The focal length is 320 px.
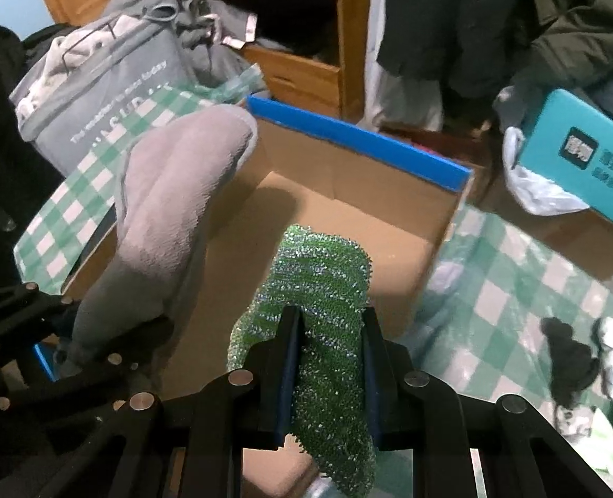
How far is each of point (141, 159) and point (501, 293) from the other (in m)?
0.32

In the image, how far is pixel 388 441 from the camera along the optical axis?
6.4cm

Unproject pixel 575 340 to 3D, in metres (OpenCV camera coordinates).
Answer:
(0.271, 0.097, 0.235)

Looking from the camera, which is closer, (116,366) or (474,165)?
(116,366)

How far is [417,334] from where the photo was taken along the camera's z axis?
0.26 m

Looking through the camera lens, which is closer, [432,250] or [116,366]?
[116,366]

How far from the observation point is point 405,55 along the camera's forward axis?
1.427ft

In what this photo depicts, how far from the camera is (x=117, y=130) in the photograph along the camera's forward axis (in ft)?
1.52

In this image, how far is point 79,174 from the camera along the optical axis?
1.407 ft

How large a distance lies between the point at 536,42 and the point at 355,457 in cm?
52.1

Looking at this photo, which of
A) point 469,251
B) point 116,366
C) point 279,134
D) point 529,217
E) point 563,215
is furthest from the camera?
point 529,217

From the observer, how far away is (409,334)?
0.26 meters

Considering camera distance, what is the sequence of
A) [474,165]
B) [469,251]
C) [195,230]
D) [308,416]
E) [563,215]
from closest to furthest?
[308,416]
[195,230]
[469,251]
[563,215]
[474,165]

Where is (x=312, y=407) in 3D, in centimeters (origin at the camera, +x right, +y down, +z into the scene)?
(0.1, 5.1, 9.6)

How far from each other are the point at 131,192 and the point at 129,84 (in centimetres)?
43.8

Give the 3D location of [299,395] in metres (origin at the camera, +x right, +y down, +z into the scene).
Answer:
(-0.003, 0.047, 0.098)

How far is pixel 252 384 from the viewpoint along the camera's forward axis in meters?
0.08

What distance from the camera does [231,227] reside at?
0.35 metres

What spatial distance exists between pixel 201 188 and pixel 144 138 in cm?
9.3

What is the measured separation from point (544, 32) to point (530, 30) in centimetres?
7.0

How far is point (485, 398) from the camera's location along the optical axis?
0.754 feet

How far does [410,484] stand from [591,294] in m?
0.26

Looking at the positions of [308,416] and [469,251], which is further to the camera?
[469,251]
